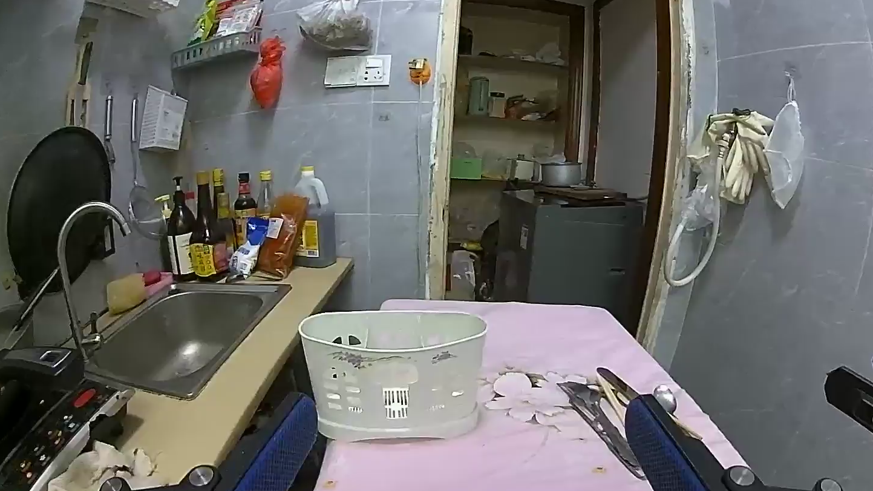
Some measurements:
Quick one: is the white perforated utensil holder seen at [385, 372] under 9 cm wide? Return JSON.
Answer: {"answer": false}
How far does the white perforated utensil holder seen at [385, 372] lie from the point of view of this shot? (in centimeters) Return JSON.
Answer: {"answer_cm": 33.3}
